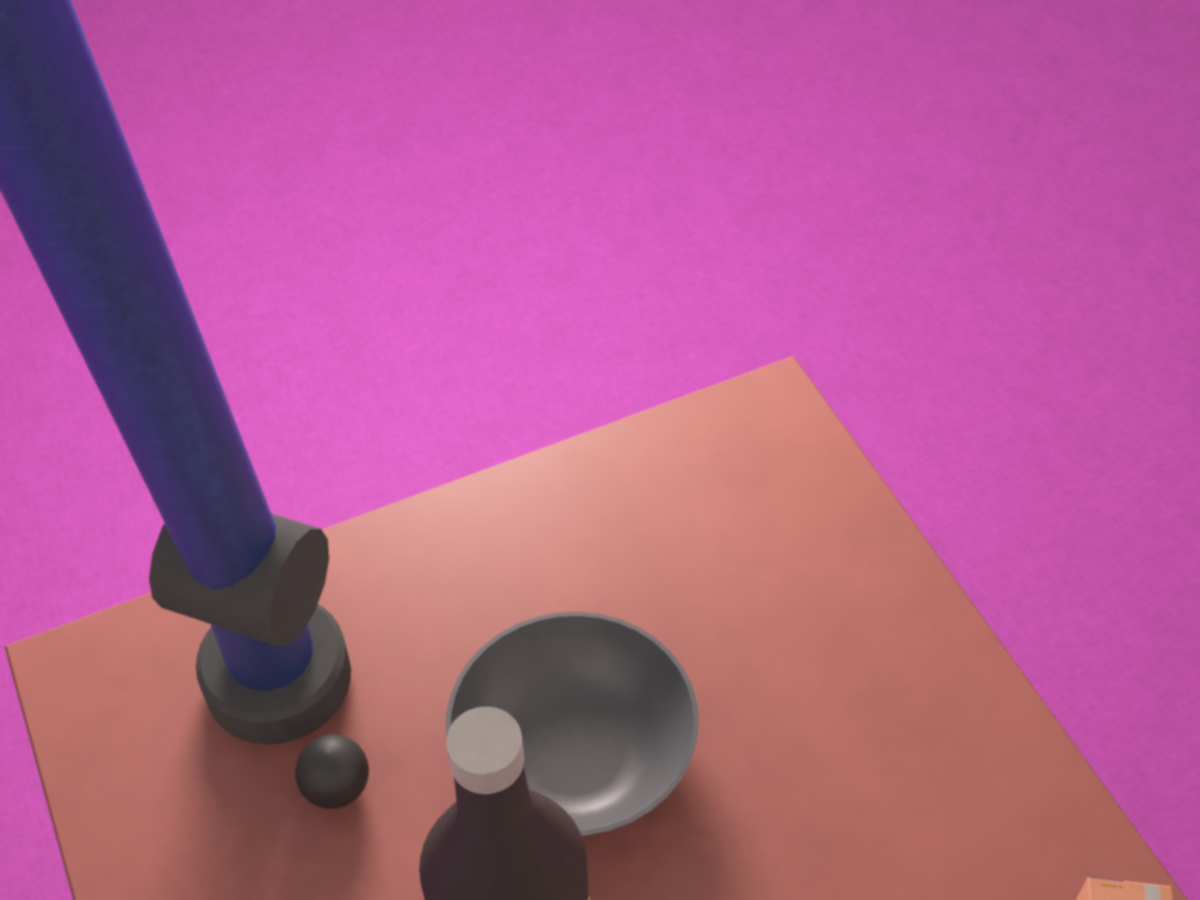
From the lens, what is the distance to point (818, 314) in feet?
7.291

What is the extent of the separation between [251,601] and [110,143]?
0.315 m

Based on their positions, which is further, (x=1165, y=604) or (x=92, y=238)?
(x=1165, y=604)

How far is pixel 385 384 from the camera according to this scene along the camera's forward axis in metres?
2.159

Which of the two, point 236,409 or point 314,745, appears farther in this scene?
point 236,409

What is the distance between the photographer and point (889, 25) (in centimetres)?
261.2

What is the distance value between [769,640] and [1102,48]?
1.839 metres

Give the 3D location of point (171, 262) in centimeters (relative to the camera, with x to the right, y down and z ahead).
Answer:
(-18.8, -8.2, 71.7)

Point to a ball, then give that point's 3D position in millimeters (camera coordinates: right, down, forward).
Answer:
[332, 771], at (-152, 183, 934)

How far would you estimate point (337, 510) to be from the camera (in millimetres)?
2031

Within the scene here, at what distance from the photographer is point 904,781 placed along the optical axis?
0.967m

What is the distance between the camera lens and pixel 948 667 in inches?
39.96

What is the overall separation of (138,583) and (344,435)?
1.048ft

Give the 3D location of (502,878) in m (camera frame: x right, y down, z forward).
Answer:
(-0.042, 0.183, 0.700)

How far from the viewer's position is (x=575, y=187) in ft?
7.840

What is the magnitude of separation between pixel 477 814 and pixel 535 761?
1.004 feet

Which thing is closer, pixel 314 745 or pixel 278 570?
pixel 278 570

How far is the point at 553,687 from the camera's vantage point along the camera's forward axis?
100.4cm
